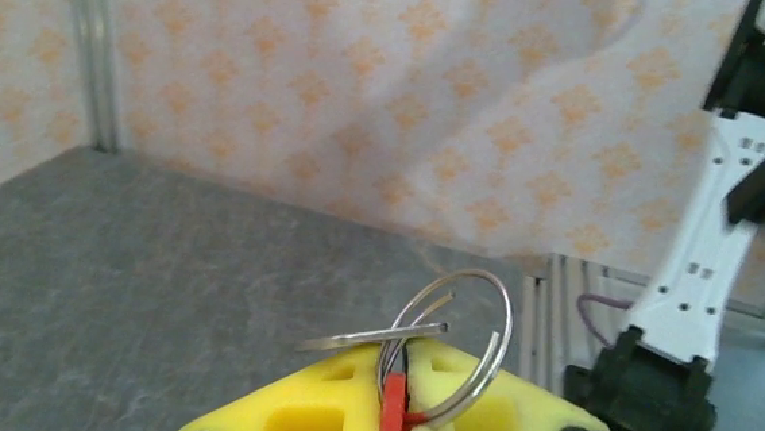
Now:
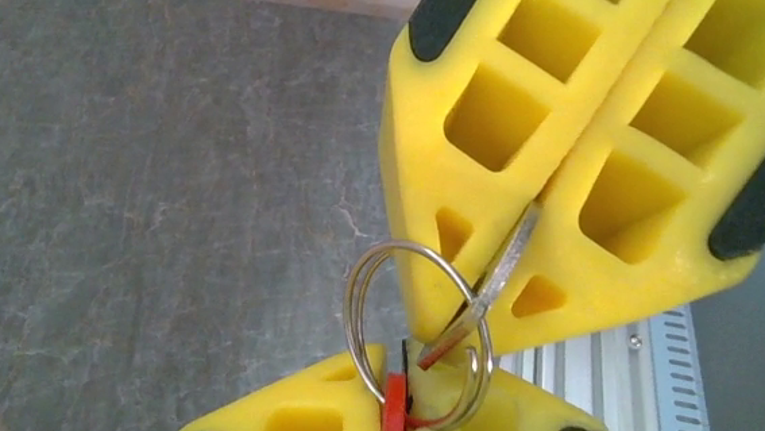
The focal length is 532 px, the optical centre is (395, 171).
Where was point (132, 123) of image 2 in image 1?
[133, 300]
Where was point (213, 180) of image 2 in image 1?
[203, 372]
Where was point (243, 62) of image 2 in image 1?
[255, 256]
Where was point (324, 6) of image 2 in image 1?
[338, 215]
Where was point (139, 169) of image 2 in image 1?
[127, 349]
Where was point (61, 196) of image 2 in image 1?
[35, 367]
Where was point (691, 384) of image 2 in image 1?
out of view
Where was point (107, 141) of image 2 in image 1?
[101, 314]
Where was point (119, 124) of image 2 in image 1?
[118, 299]
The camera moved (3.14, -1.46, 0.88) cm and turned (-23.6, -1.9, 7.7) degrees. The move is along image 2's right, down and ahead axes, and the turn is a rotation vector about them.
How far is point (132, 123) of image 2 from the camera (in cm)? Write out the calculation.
Same point in image 1: (133, 300)
Lens distortion: small
With the camera's turn undone = (133, 300) rotated by (23.6, 1.9, -7.7) degrees = (165, 110)
Disparity in x = 165 - 132 = 33 px
Pixels from centre = 165 - 395 = -230 px
Depth = (focal length * move right - pixels from centre * move ahead) / disparity = (532 * 3.14 - (-230) * 0.88) / 33 = (1670.48 - (-202.4)) / 33 = 1872.88 / 33 = 56.8 cm
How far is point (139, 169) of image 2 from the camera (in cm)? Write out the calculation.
Same point in image 1: (127, 349)
Lens distortion: small
With the camera's turn undone = (127, 349) rotated by (23.6, 1.9, -7.7) degrees = (174, 154)
Disparity in x = 174 - 139 = 35 px
Pixels from centre = 174 - 395 = -221 px
Depth = (focal length * move right - pixels from centre * move ahead) / disparity = (532 * 3.14 - (-221) * 0.88) / 35 = (1670.48 - (-194.48)) / 35 = 1864.96 / 35 = 53.3 cm
